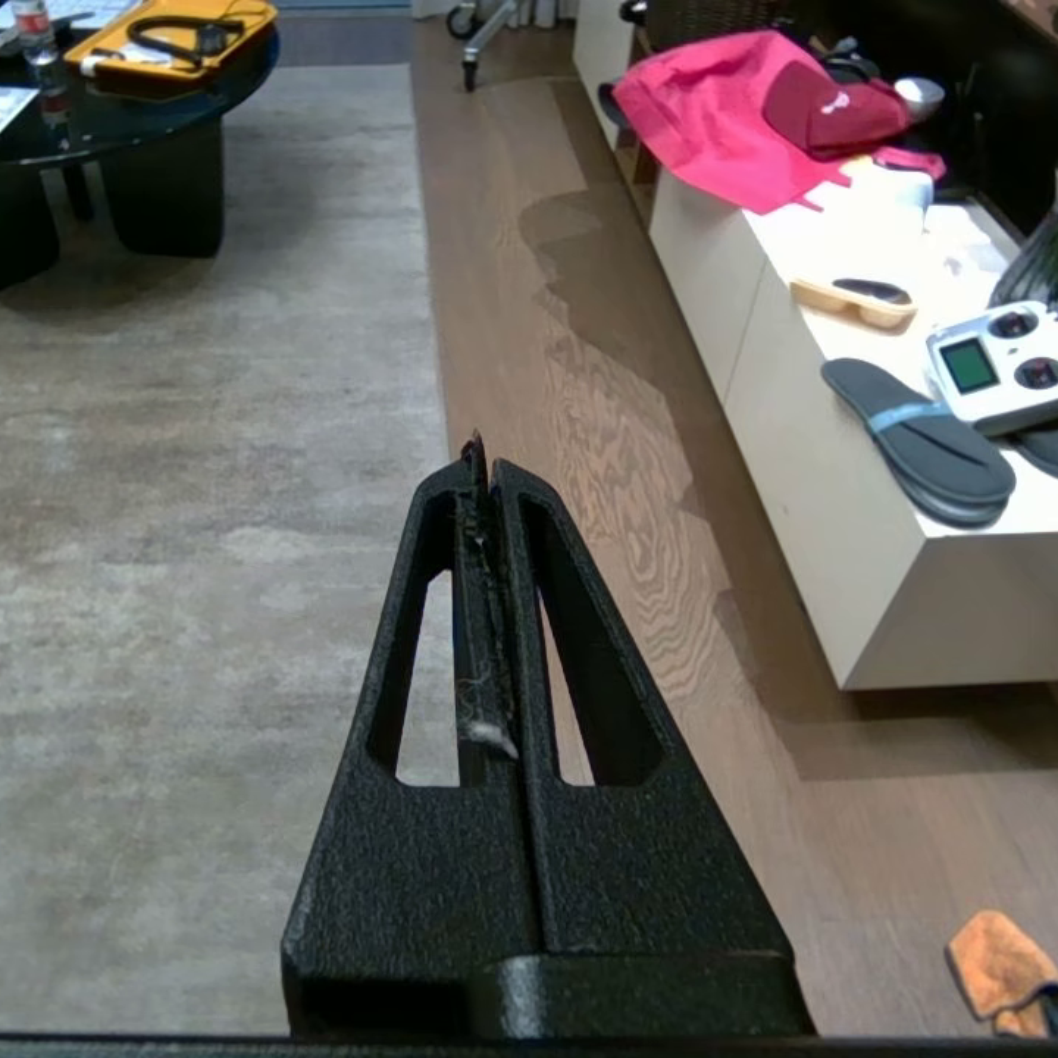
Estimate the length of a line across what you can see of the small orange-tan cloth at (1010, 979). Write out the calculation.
Actual size: about 10.2 cm
Edges: (966, 1002), (1052, 959)
Size in the image = sqrt((1052 - 966)^2 + (1002 - 959)^2) = 96 px
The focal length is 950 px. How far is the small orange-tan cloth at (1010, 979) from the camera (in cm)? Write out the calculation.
Depth = focal length * actual size / size in the image = 950 * 10.2 / 96 = 100.9 cm
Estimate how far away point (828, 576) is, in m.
1.227
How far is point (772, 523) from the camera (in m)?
1.544
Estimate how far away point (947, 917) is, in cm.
110.9
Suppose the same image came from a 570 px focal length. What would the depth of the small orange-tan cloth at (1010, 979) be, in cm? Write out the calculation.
Depth = focal length * actual size / size in the image = 570 * 10.2 / 96 = 60.6 cm
